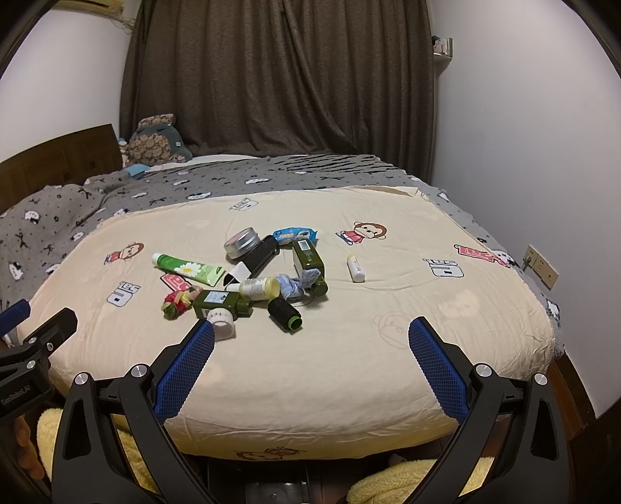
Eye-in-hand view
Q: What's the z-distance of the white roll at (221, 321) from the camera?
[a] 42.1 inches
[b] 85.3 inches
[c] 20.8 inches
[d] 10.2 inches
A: d
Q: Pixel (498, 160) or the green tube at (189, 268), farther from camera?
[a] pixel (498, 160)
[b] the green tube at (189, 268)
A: a
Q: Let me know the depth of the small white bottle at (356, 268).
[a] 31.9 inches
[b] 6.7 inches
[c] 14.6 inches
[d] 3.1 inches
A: c
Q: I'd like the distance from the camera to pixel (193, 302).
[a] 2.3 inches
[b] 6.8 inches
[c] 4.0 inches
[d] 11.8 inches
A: d
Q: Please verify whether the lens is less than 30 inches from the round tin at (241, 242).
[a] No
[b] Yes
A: b
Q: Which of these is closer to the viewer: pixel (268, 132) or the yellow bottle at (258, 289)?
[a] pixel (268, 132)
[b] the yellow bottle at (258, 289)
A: b
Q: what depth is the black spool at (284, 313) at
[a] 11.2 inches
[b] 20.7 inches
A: a
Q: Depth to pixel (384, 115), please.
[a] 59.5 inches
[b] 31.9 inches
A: a
